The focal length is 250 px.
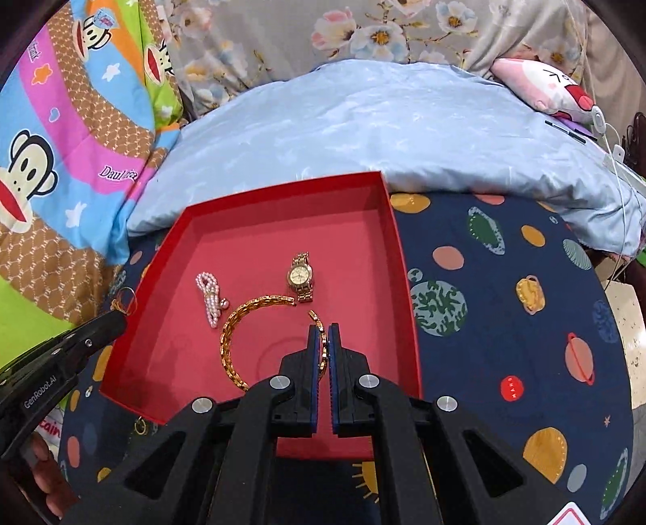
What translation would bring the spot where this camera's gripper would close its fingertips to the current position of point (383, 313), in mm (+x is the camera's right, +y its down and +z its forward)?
(45, -4, 61)

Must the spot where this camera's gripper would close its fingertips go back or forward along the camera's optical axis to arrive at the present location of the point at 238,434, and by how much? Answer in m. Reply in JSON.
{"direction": "back", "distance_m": 0.076}

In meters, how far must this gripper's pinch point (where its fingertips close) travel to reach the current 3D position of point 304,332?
0.07

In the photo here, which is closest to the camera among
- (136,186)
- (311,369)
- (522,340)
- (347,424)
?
(347,424)

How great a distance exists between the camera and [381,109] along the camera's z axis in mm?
421

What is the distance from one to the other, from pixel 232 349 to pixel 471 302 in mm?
204

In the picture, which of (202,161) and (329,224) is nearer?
(329,224)

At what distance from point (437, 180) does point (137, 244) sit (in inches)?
19.24

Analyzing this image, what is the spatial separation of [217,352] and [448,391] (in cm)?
18.6

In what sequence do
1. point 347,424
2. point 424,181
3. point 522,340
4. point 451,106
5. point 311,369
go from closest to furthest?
point 347,424 < point 311,369 < point 522,340 < point 424,181 < point 451,106

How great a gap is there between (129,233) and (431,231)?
462mm

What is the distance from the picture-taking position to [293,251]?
254 mm

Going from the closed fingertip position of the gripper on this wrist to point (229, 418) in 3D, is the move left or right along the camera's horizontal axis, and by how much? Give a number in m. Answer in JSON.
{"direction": "left", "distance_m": 0.031}

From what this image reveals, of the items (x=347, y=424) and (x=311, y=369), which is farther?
(x=311, y=369)

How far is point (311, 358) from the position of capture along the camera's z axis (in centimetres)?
9.4

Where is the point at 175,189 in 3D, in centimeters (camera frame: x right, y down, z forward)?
(-24.9, -13.7, 35.0)

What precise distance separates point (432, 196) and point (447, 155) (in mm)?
66

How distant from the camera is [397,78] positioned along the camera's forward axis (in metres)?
0.62

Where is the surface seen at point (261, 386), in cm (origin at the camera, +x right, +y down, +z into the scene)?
(-2.1, 3.8, 7.4)

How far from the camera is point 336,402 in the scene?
0.07 metres

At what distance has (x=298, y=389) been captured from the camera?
0.257 ft

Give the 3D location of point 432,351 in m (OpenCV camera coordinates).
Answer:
(0.078, 0.058, 0.163)

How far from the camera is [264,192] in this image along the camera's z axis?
26.1 cm

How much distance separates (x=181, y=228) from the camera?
0.27 m

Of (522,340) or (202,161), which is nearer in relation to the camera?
(522,340)

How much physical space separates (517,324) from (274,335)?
0.20 meters

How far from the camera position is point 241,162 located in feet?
1.15
